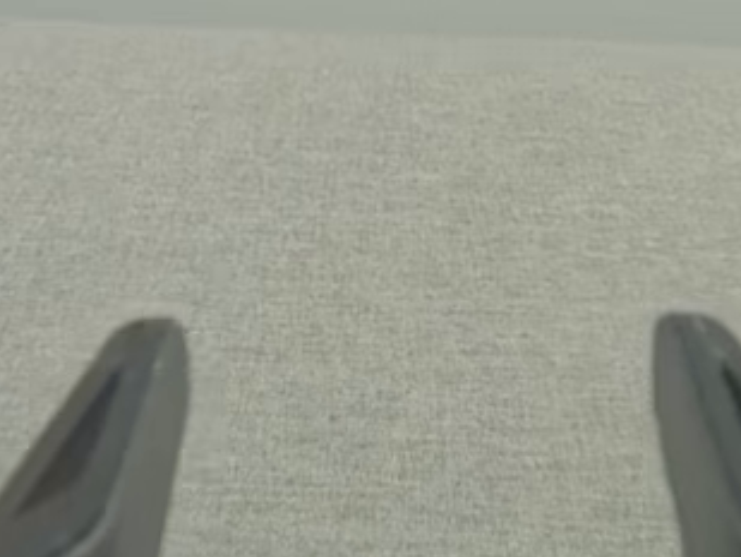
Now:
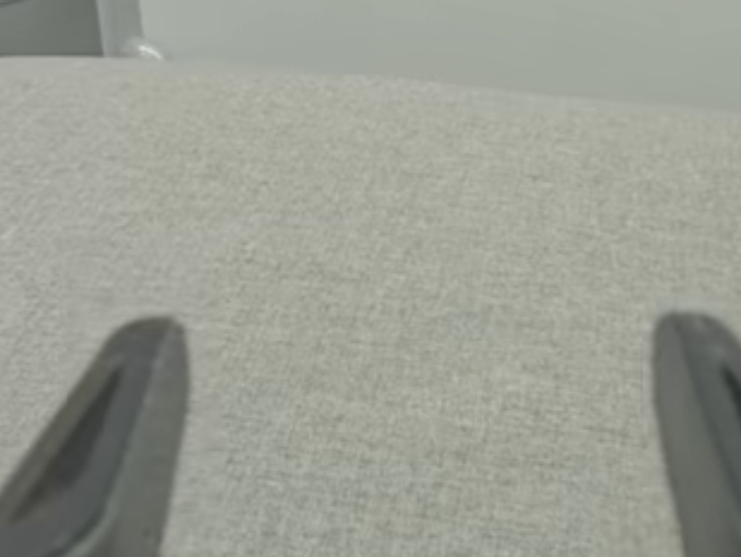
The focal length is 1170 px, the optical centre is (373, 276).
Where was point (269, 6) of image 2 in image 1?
out of view
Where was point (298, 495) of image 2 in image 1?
out of view
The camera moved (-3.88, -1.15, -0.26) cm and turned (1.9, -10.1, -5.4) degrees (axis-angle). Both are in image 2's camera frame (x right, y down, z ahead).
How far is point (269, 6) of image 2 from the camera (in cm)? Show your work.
Match in image 1: out of view, so can't triangulate
Estimated depth ≈ 71.7 cm
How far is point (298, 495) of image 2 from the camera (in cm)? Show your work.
Match in image 1: out of view, so can't triangulate
Estimated depth ≈ 25.7 cm
